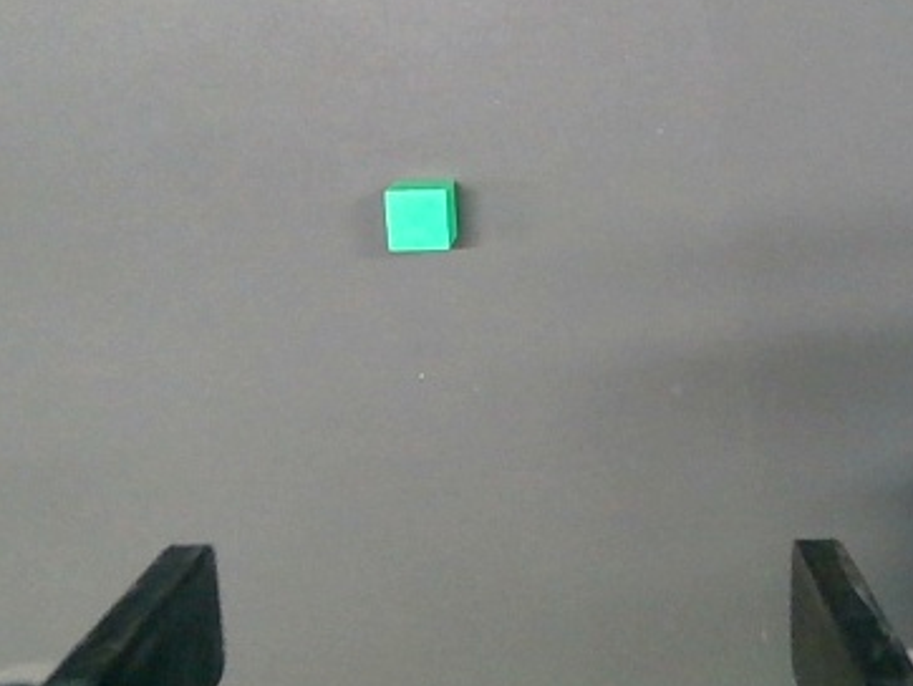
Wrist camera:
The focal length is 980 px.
Tell me the distance from the viewpoint to the green cube. Report lengths in cm. 56.2
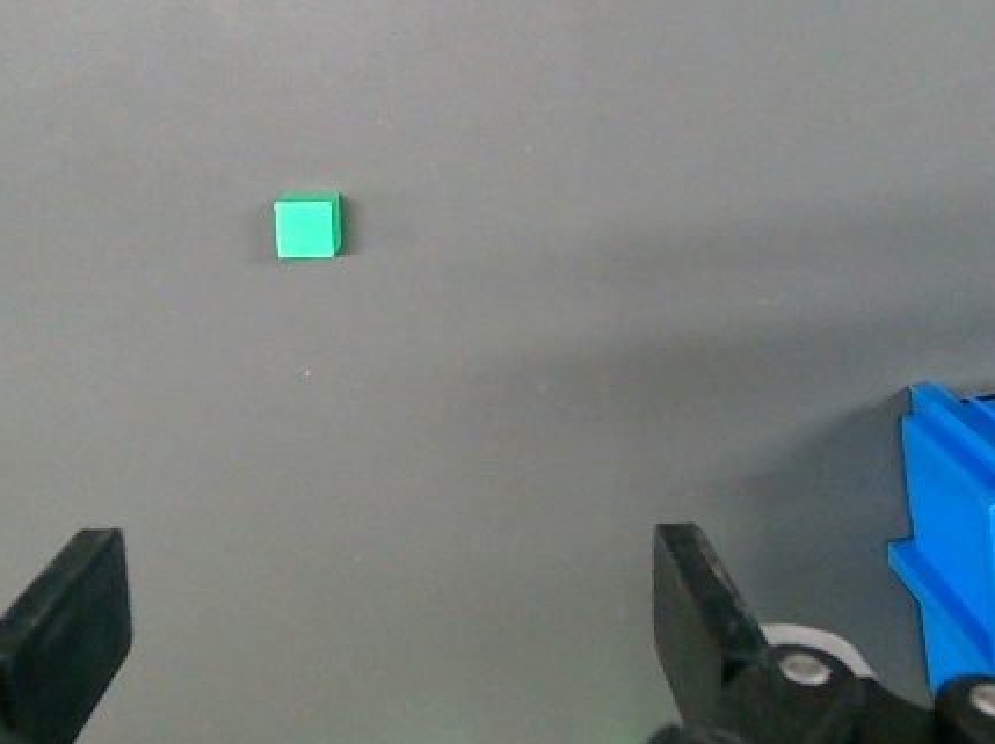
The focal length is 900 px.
Tell me the distance from the viewpoint to the green cube. Report lengths in cm. 56.4
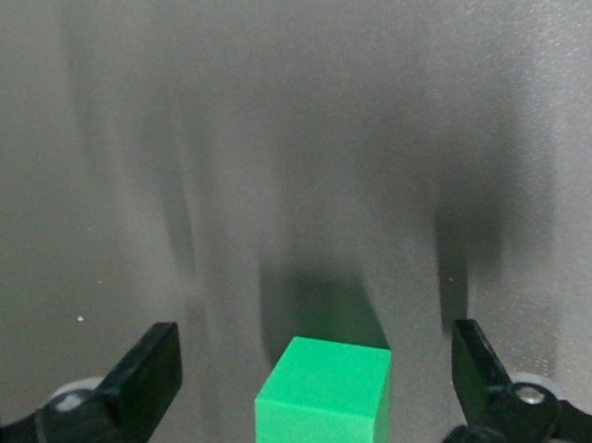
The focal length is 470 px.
Tell me the distance from the viewpoint to the green cube. Report lengths in cm. 13.5
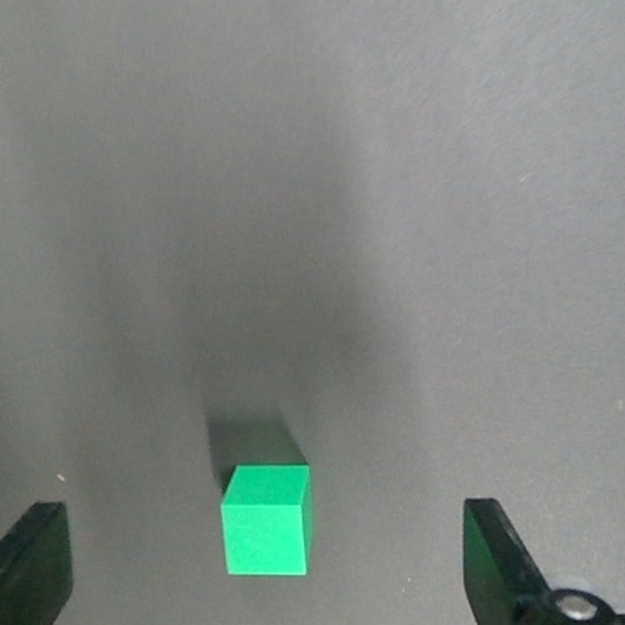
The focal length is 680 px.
Tell me the distance from the viewpoint to the green cube. Report lengths in cm. 28.7
